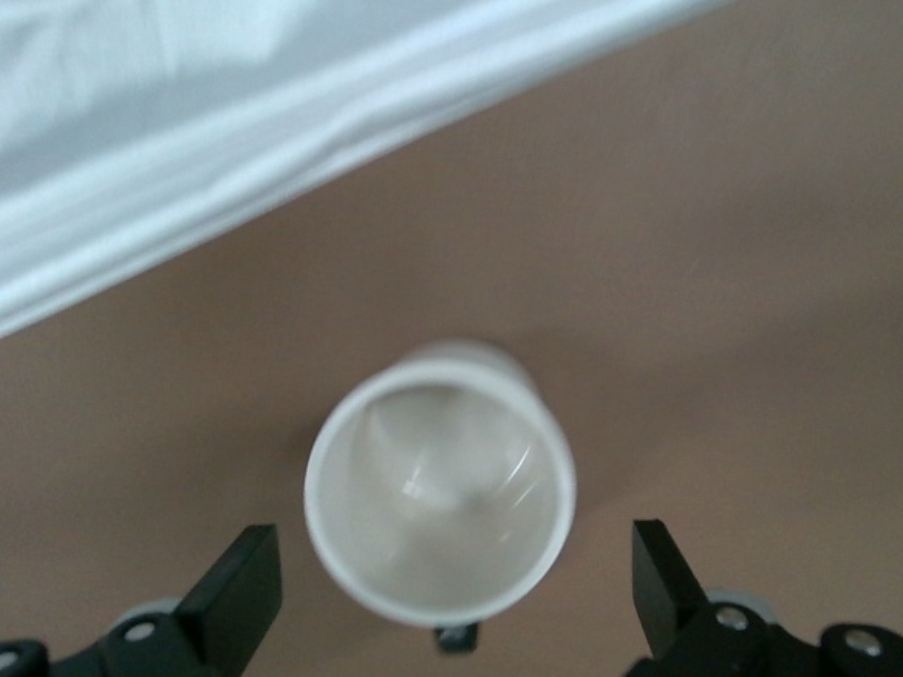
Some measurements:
**find the forward offset of the white mug from the fingertips along the approach axis
(A) 208 mm (B) 121 mm**
B

**How far apart sideways are the gripper tips and the white mug, and in what direction? Answer in millimeters.**
15 mm left

